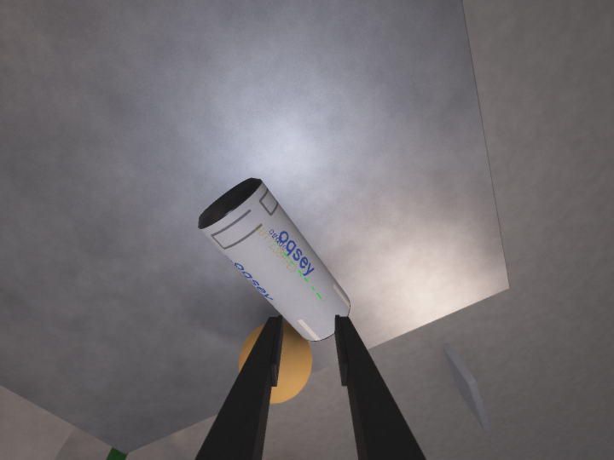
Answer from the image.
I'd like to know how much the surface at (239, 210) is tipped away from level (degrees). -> 22
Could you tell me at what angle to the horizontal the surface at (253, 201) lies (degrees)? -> 46
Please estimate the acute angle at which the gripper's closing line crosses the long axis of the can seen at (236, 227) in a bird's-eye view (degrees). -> 58
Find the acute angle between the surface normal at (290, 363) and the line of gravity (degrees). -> 50
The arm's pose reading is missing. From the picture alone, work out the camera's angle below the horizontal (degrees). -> 64
